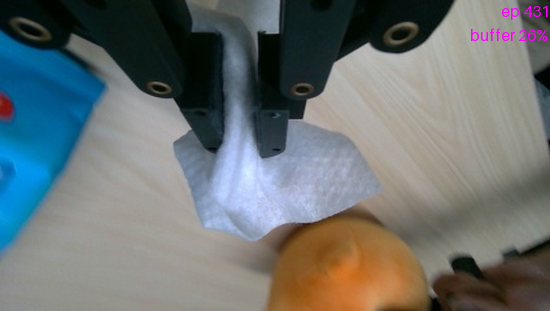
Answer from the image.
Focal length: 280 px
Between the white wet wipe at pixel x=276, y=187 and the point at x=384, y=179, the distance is 18.1 cm.
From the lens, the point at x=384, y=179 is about 25.7 cm away.
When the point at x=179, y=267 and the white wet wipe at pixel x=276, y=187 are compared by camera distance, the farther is the point at x=179, y=267.
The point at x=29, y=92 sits 11.0 cm from the camera.
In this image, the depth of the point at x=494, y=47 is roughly 19.1 cm.
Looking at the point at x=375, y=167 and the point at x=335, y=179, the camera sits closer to the point at x=335, y=179.
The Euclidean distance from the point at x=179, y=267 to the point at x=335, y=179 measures 22.6 cm.
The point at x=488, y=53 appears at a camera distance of 19.3 cm.
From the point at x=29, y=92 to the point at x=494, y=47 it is 26.4 cm.
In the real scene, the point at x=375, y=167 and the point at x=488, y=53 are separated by 11.3 cm, point to point.
